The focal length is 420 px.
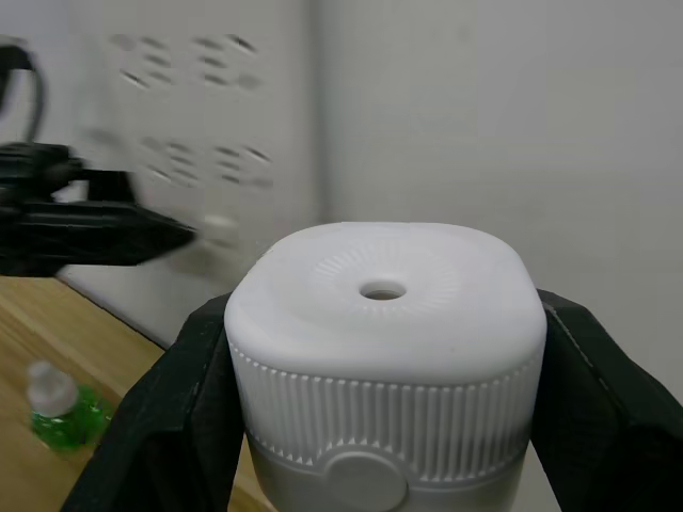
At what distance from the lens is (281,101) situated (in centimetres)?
17.1

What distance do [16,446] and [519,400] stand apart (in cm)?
38.6

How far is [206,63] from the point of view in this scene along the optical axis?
178 mm

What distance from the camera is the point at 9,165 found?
0.595 ft

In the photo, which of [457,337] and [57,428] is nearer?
[457,337]

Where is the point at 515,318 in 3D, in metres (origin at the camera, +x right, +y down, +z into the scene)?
(0.027, 0.009, 0.065)

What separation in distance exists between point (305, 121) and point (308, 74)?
0.02 meters

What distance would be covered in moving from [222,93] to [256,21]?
0.04m

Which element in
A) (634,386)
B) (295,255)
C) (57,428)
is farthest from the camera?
(57,428)

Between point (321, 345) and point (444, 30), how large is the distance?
5.52 inches

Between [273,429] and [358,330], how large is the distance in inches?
0.85

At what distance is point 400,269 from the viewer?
0.270ft

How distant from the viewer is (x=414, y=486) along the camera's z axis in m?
0.07

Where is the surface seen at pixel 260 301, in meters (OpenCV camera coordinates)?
(-0.014, 0.007, 0.071)

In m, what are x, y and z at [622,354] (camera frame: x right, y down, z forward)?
(0.044, 0.015, 0.064)

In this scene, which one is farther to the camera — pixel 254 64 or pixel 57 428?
pixel 57 428

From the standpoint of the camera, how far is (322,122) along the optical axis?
0.19 meters

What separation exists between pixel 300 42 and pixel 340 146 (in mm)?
54

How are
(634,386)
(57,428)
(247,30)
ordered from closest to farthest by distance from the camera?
(634,386), (247,30), (57,428)

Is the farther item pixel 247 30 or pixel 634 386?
pixel 247 30

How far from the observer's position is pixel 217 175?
0.21 metres

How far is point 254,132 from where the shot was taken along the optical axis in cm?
18.5

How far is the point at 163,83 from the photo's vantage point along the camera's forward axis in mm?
195
